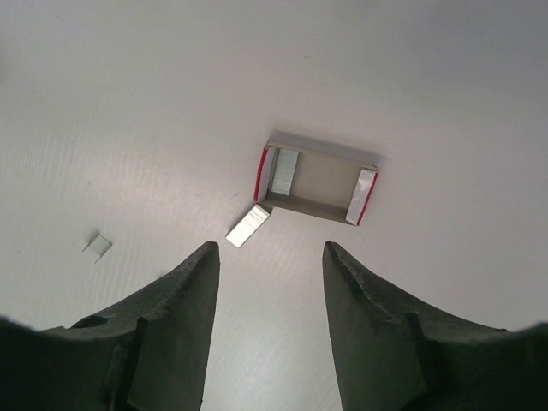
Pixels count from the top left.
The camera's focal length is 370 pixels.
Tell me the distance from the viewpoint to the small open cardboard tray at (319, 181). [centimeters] It's 22.8 centimeters away.
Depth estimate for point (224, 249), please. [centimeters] 25.9 centimeters or so.
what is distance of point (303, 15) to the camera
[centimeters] It's 19.2 centimeters away.
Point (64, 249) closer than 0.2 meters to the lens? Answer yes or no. No
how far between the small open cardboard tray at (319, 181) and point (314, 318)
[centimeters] 10.9 centimeters
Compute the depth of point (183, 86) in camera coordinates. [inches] Depth: 8.5 inches.
